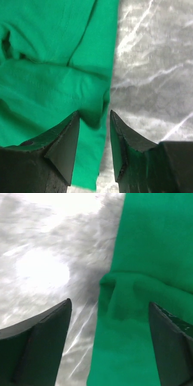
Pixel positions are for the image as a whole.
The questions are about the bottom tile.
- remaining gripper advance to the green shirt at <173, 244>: 55 millimeters
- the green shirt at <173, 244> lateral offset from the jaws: 61 millimeters to the right
